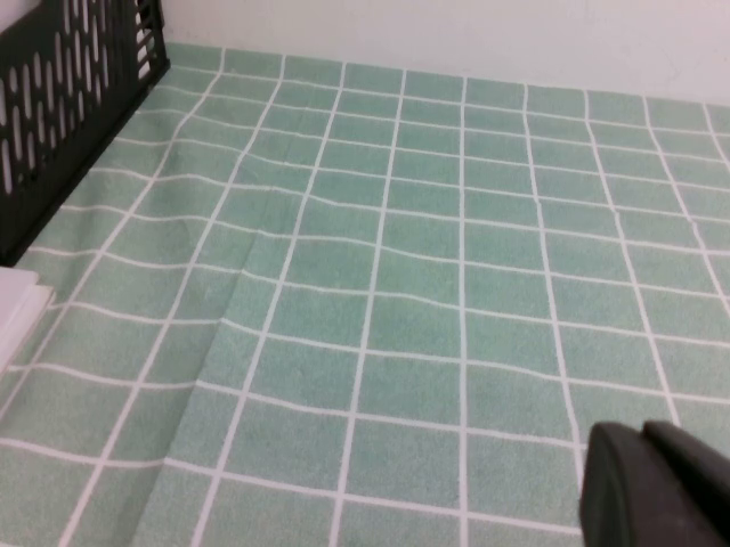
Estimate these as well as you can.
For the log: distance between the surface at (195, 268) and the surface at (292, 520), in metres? I'd say 0.158 metres.
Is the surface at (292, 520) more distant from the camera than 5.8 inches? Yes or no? Yes
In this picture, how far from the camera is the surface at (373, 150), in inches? Close to 18.9 inches.
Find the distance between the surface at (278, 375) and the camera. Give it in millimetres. About 322 millimetres.
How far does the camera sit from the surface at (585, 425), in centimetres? The depth is 31.3 centimetres.
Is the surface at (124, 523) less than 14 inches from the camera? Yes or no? Yes
